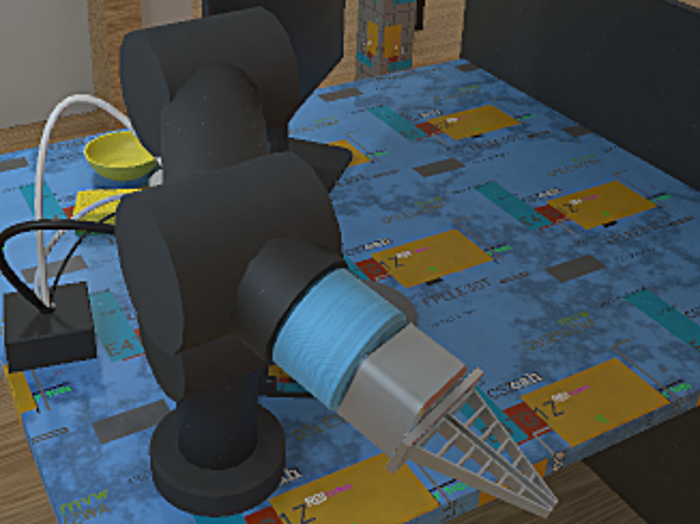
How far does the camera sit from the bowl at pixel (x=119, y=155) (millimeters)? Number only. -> 1512
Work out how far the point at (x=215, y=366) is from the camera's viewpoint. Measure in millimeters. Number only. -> 856
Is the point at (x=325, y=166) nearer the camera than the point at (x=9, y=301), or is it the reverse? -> point at (x=9, y=301)
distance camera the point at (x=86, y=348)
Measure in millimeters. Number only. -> 1113
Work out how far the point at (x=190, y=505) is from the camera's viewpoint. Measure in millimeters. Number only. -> 943
